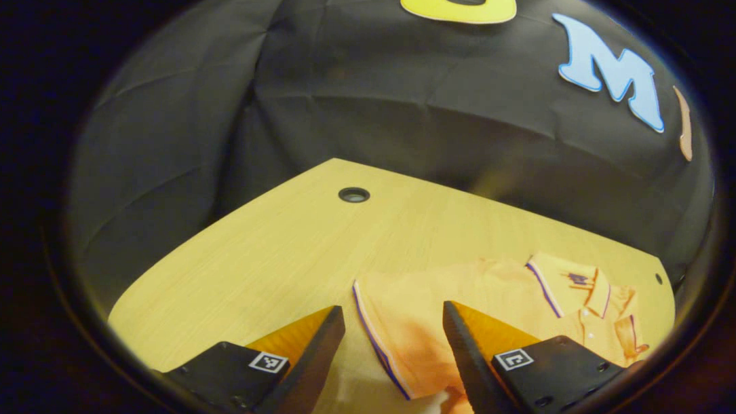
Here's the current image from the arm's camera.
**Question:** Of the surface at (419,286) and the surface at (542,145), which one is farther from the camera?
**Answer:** surface at (542,145)

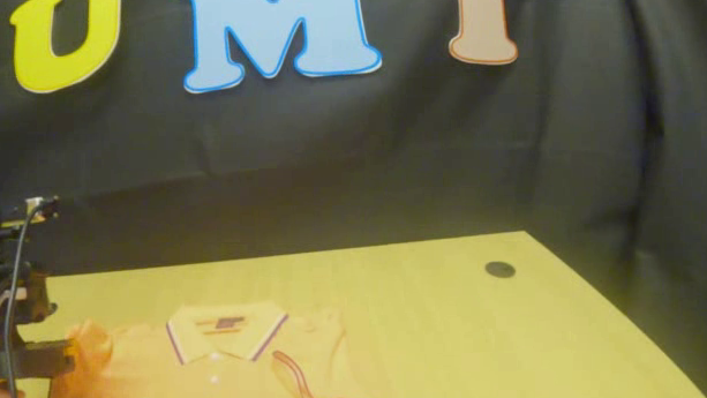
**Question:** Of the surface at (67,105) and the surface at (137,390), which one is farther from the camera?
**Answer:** surface at (67,105)

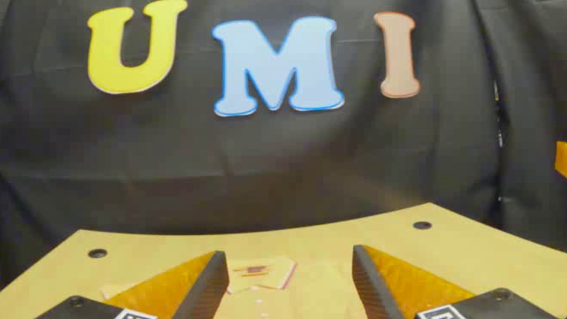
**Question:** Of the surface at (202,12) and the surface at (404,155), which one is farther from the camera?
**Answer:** surface at (404,155)

